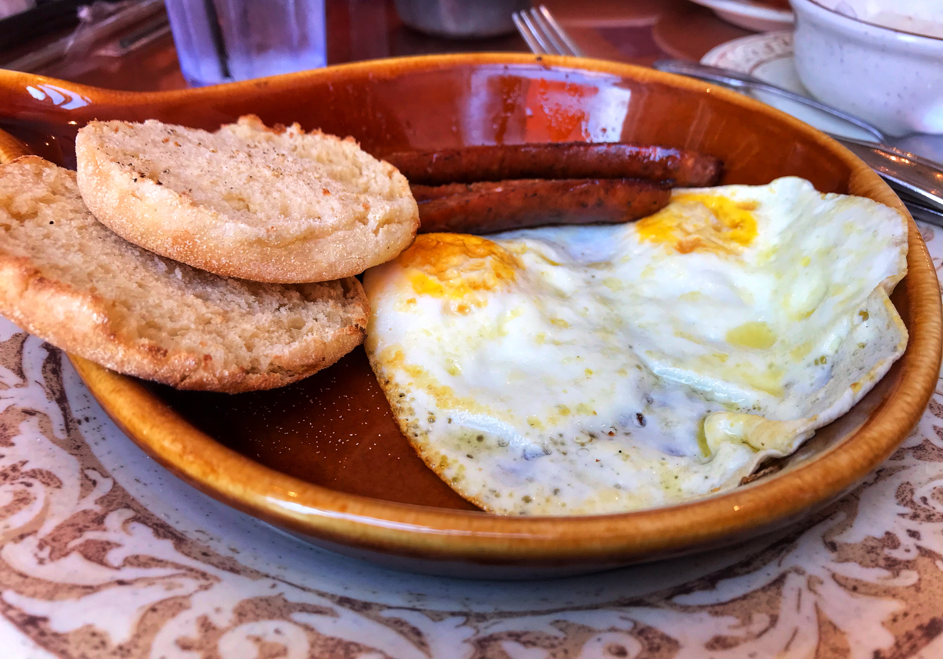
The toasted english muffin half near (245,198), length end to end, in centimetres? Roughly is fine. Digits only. 8
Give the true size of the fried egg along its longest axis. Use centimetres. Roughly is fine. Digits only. 14
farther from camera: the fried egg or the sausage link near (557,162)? sausage link
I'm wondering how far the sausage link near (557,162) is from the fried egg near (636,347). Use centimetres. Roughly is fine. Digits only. 8
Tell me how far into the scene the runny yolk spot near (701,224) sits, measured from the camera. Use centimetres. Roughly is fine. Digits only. 23
